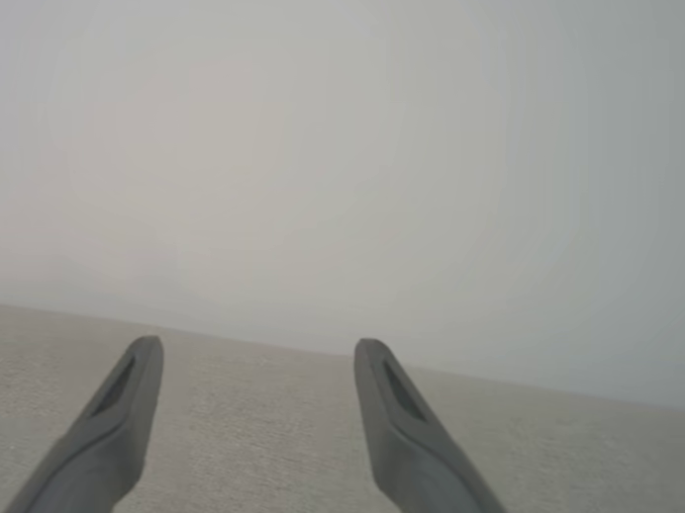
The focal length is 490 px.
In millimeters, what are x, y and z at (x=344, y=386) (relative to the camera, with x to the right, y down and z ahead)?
(1, 97, 366)

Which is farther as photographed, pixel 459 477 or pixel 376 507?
pixel 376 507

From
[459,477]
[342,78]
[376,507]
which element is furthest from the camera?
[342,78]

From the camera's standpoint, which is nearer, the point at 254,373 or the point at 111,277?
the point at 254,373

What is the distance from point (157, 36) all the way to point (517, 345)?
0.48 m

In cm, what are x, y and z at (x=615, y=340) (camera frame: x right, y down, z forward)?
(26.5, 8.4, 53.5)

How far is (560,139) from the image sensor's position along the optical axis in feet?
1.54

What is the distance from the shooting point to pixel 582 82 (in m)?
0.45

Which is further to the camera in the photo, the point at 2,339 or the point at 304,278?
the point at 304,278

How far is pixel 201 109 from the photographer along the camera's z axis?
0.49 m

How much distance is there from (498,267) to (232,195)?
281 mm

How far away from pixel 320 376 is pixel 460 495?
31.5cm

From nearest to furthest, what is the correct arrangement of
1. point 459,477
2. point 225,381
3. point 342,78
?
point 459,477, point 225,381, point 342,78

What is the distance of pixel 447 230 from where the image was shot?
0.51 metres

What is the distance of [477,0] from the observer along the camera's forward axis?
1.425ft

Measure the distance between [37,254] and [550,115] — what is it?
0.59m

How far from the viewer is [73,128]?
20.11 inches

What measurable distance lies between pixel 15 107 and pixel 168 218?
0.22m

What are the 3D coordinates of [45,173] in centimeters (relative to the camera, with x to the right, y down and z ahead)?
(-35.5, -10.1, 53.6)

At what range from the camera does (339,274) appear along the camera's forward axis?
21.29 inches

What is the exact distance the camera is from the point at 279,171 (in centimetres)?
50.6

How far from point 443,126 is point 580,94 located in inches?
4.34

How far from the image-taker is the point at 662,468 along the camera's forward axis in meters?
0.32
